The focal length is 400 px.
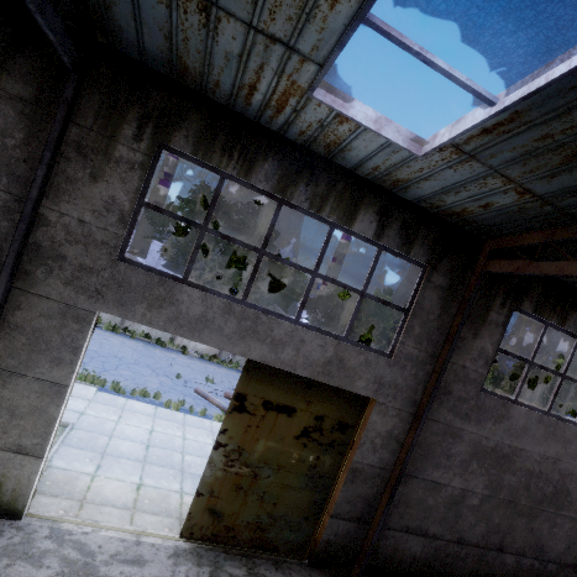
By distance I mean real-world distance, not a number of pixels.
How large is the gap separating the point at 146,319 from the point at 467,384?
691cm

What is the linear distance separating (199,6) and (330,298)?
24.0m

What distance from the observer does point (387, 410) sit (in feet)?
26.9

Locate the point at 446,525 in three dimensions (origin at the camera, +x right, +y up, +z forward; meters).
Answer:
(3.75, -5.62, 8.82)

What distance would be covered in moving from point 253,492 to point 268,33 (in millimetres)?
7797

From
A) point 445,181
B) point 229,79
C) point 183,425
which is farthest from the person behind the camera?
point 183,425

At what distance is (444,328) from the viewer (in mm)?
8352

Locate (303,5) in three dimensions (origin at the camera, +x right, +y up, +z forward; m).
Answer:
(0.17, 2.94, 4.38)

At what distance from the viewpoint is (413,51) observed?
448cm

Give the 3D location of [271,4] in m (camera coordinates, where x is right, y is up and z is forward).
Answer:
(-0.17, 3.05, 4.53)

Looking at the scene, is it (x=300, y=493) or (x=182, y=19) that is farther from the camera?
(x=300, y=493)

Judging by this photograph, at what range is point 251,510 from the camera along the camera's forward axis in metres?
7.88

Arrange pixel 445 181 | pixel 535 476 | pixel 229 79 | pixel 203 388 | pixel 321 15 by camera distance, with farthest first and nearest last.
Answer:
pixel 203 388 > pixel 535 476 > pixel 445 181 > pixel 229 79 > pixel 321 15

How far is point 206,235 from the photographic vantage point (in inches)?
1023

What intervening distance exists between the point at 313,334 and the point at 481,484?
226 inches

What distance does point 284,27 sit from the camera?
4.78 metres

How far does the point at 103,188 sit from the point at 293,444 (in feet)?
19.4

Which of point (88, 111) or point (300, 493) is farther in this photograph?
point (300, 493)

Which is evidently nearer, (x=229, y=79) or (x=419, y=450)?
(x=229, y=79)

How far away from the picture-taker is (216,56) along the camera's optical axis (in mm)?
5768

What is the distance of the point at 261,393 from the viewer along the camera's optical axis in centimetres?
774

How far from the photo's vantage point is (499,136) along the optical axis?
16.9 ft

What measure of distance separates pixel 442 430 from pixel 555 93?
6.85 m
